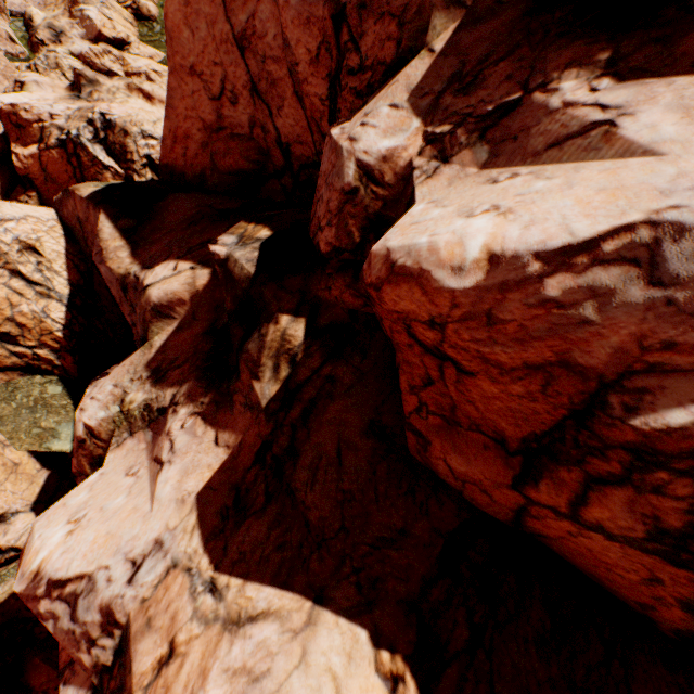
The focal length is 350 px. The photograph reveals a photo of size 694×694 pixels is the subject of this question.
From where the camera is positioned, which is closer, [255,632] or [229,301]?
[255,632]

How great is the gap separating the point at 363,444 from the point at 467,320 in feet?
17.3

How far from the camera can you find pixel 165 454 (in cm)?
1255

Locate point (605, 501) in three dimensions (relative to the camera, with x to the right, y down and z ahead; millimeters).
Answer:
(4481, 2677, 6012)

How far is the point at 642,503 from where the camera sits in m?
5.54

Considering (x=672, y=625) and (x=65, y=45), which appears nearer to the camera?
(x=672, y=625)

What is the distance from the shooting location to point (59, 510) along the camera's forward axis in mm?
12750

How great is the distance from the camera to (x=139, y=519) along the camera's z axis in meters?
11.1

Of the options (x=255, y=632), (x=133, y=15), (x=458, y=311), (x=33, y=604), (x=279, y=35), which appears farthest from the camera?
(x=133, y=15)

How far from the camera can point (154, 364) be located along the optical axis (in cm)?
1578

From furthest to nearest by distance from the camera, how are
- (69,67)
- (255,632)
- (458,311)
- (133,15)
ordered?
(133,15) > (69,67) > (255,632) > (458,311)

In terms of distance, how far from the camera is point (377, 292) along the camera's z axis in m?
7.49

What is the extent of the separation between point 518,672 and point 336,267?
10725mm

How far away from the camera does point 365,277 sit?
26.4 feet

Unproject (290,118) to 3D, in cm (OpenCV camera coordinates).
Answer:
(-281, -1127, 1712)

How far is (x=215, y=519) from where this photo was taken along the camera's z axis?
33.8ft

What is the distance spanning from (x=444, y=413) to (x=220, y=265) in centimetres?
986

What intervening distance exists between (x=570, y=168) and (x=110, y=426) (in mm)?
18561

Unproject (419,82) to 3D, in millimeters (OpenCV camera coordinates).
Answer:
(2198, -8049, 10578)

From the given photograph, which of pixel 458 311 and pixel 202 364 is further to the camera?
pixel 202 364

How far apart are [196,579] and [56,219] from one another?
25.1 m

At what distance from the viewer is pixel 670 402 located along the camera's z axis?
5.07m

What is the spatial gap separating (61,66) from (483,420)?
4237 centimetres
